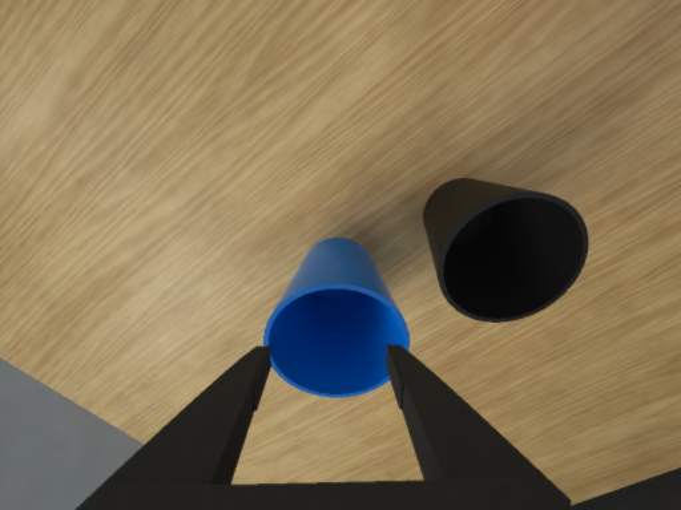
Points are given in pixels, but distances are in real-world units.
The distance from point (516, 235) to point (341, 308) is 5.6 inches.
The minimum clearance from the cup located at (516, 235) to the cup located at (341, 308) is 1.0 inches.
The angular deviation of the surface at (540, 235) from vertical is 8°.
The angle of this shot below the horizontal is 64°.
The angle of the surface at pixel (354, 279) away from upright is 7°.
